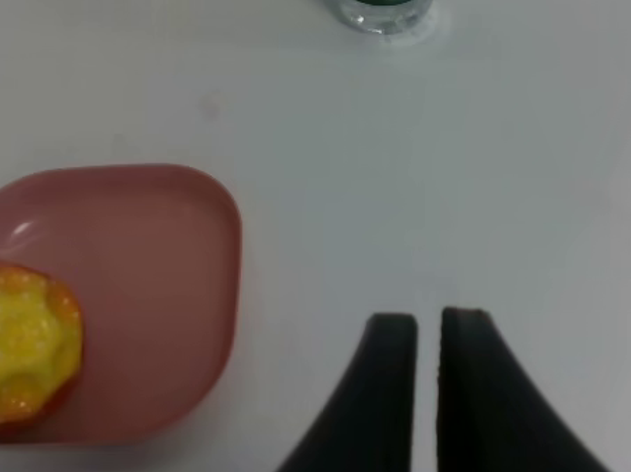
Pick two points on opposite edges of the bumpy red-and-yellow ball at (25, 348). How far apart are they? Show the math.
Actual span ~ 6.0 cm
Edges: (25, 268), (25, 426)
Span in pixels = 426 - 268 = 158 px
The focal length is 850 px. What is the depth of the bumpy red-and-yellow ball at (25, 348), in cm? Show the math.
Depth = focal length * actual span / span in pixels = 850 * 6.0 / 158 = 32.3 cm
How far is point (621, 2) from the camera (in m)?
0.507
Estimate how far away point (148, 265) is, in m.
0.389
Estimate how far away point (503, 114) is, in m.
0.449
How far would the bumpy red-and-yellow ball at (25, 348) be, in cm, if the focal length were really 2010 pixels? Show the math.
Depth = focal length * actual span / span in pixels = 2010 * 6.0 / 158 = 76.3 cm
